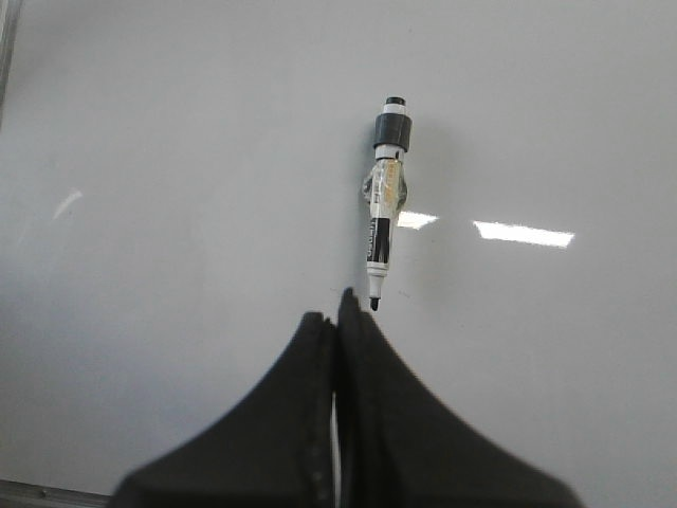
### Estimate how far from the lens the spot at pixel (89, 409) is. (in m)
Its depth is about 0.368 m.

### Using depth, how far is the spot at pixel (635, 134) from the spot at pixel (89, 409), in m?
I get 0.422 m.

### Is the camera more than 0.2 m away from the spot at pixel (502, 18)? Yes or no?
Yes.

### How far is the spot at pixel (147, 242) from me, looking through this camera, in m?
That's 0.373 m.

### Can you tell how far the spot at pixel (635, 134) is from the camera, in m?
0.356 m.

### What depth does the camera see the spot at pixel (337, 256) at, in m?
Approximately 0.362 m.

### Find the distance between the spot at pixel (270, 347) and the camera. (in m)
It's 0.361 m away.

